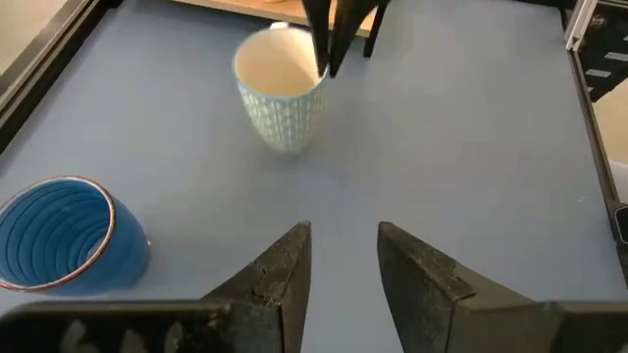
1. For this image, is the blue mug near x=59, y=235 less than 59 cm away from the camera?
Yes.
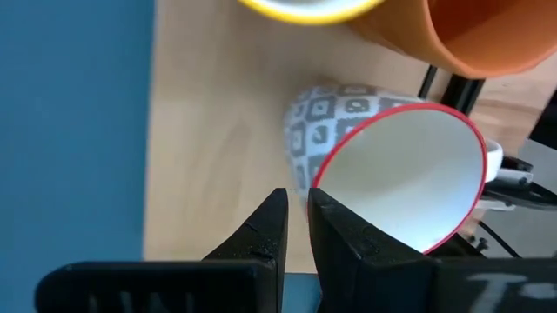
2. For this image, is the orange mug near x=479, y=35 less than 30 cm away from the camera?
Yes.
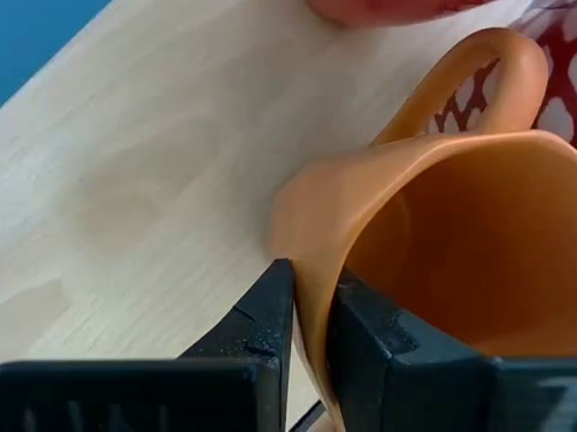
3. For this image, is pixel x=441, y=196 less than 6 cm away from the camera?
No.
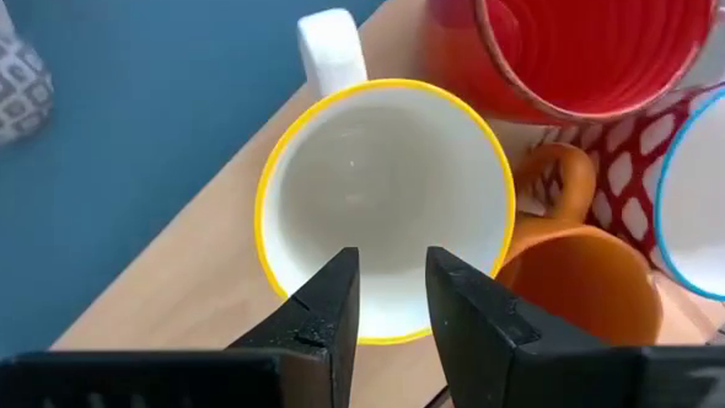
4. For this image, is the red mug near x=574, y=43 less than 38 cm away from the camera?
Yes.
